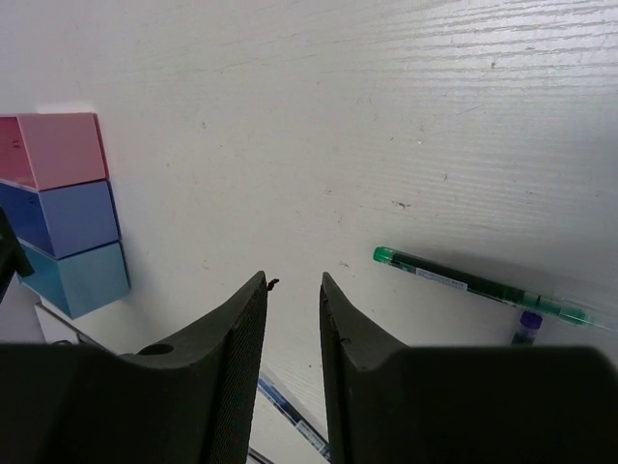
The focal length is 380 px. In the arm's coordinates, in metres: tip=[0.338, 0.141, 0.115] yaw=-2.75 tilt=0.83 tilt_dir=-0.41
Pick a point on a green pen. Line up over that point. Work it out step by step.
Green pen: pixel (519, 299)
Spot straight below the gripper: (403, 221)
Gap right in the image: about 0.069 m
Gap up in the image: about -0.027 m
Image right, in the arm's axes = (cos(yaw), sin(yaw)) = (cos(-2.75), sin(-2.75)) = (-0.924, -0.382)
Image up, in the arm's axes = (-sin(yaw), cos(yaw)) = (0.382, -0.924)
Move = gap right * image right + gap up * image up = 0.069 * (-0.924, -0.382) + (-0.027) * (0.382, -0.924) = (-0.074, -0.001) m
New position = tip + move = (0.338, 0.141) + (-0.074, -0.001) = (0.264, 0.140) m
Distance to move = sqrt((-0.074)^2 + (-0.001)^2) = 0.074 m
Lined up to begin with (within 0.02 m)? 0.074 >= 0.02, so no
